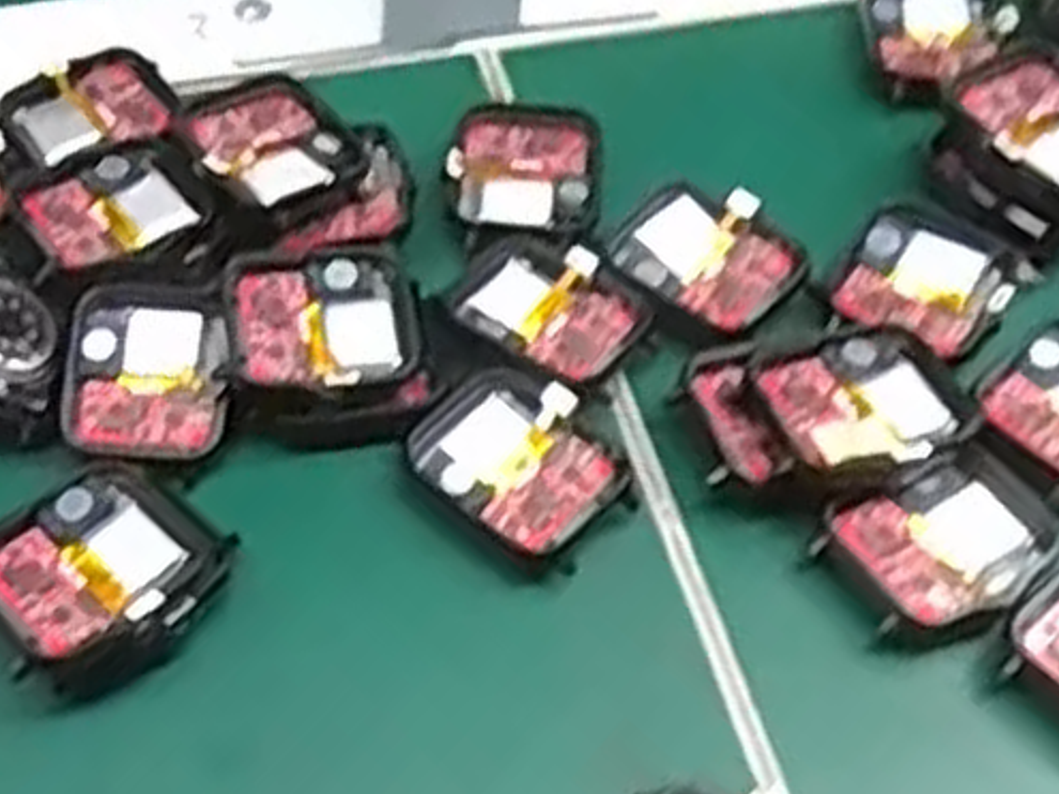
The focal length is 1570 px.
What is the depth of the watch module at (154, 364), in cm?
35.3
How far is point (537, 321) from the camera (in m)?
0.362
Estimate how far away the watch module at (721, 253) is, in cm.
37.3
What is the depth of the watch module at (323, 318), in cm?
35.3
